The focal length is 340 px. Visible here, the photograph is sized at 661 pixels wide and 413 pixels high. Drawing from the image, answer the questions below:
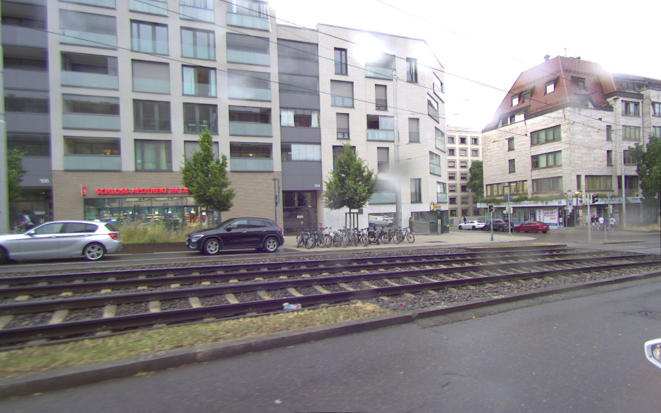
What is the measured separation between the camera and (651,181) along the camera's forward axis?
39.5 meters

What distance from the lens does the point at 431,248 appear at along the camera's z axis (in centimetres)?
1566

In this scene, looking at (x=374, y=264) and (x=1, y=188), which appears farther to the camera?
(x=1, y=188)

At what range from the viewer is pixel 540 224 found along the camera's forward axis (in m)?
40.6

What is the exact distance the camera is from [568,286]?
6987 millimetres

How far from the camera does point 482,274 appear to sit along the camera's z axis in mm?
8514

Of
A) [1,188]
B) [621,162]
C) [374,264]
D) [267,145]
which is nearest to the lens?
[374,264]

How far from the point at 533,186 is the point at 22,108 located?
54452 mm

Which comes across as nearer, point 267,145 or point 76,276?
point 76,276

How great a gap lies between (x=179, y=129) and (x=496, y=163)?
45.3 meters

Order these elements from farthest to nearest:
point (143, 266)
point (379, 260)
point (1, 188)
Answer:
point (1, 188) → point (379, 260) → point (143, 266)

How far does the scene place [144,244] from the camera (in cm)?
1559

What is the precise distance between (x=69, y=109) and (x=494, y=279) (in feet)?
99.2

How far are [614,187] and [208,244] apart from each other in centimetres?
5254

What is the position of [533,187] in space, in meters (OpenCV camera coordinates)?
(27.85, -2.88, 47.13)

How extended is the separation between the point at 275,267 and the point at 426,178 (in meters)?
26.2

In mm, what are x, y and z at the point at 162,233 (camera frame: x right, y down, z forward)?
(-8327, 1162, 16564)

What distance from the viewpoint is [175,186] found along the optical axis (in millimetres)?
26040

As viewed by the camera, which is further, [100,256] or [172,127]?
[172,127]

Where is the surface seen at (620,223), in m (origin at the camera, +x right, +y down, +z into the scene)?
(34.52, 1.64, 40.64)

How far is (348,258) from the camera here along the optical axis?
11.9 meters

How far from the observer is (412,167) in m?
33.3

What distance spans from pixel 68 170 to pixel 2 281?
66.6 feet
